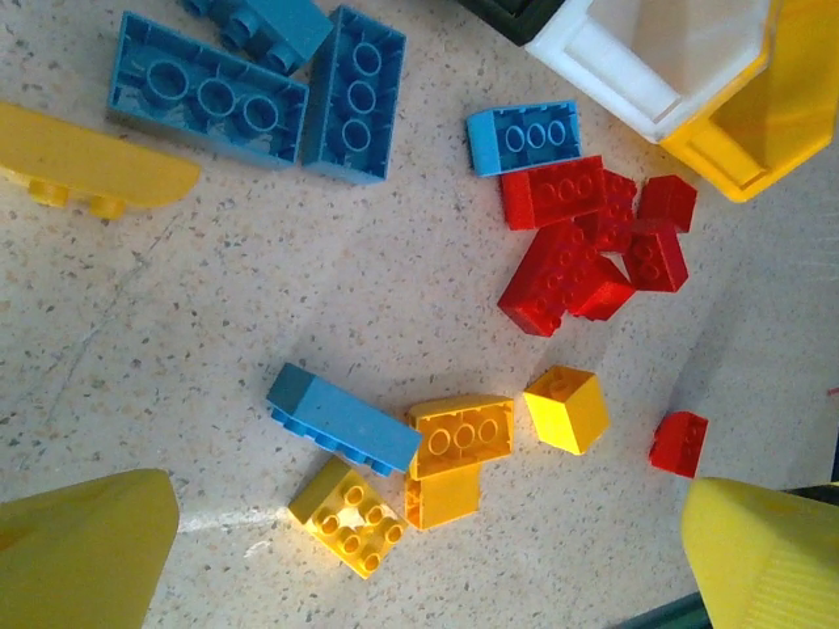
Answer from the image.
[request] Placing cropped thumbnails of the yellow block seen at (338, 507) and the blue brick seen at (178, 88) side by side in their original left-to-right order, which would be at the right end, the yellow block seen at (338, 507) or the blue brick seen at (178, 88)?
[reply] The yellow block
[request] In a left-right flipped copy of this picture, which side would the blue lego seen at (319, 412) be on relative to the blue brick seen at (178, 88), right or left?
[reply] Left
[request] Which of the blue lego seen at (319, 412) or the yellow block seen at (338, 507) leaves more empty space between itself and the top of the image?
[reply] The yellow block
